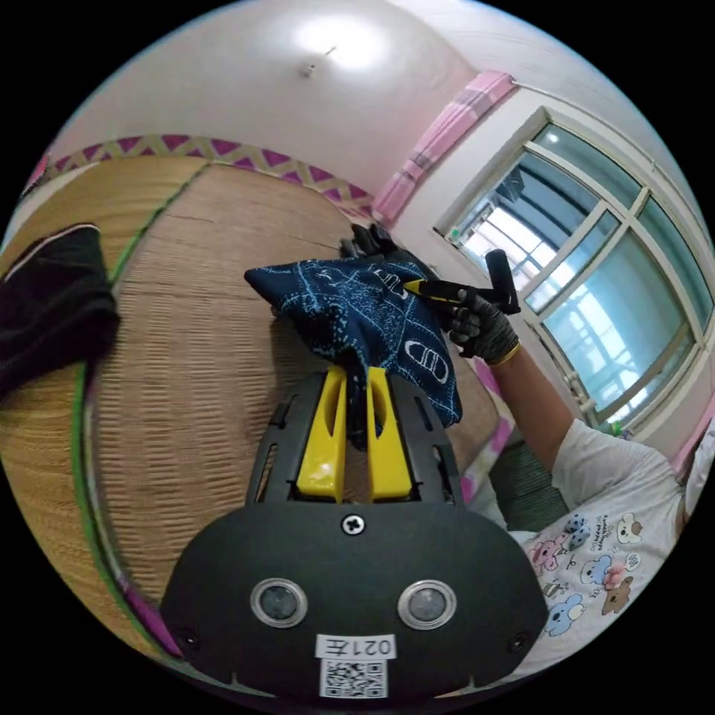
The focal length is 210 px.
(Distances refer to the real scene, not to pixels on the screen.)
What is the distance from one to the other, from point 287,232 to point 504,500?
6.675 ft

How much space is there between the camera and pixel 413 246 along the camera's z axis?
1.726 metres

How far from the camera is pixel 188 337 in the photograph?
250 millimetres

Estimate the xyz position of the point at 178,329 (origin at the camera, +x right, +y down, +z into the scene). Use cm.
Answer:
(-27.3, -5.2, 24.4)

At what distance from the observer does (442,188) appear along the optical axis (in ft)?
4.629

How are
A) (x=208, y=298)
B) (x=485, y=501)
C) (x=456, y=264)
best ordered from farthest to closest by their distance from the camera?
1. (x=456, y=264)
2. (x=485, y=501)
3. (x=208, y=298)

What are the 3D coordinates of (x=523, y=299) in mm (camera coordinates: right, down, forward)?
(1236, -482, 1247)

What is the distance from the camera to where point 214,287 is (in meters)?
0.324

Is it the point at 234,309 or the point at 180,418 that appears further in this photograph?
the point at 234,309

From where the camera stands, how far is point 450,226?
155.4 centimetres

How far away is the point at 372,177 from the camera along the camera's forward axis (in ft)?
5.308

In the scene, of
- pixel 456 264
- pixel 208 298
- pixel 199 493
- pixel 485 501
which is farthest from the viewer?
pixel 456 264

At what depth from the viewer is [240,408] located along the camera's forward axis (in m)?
0.247

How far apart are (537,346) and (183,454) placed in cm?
170.7

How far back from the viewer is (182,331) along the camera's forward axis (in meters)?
0.247

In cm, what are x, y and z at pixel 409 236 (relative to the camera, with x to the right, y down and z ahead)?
(47.6, -120.9, 174.4)

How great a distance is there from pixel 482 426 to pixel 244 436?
0.621 metres

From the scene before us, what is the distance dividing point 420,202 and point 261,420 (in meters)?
2.213

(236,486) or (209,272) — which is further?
(209,272)

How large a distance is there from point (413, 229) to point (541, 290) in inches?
48.65

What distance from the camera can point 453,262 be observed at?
4.882 ft

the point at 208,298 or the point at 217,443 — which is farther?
the point at 208,298

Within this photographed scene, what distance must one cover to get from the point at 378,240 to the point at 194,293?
0.506m
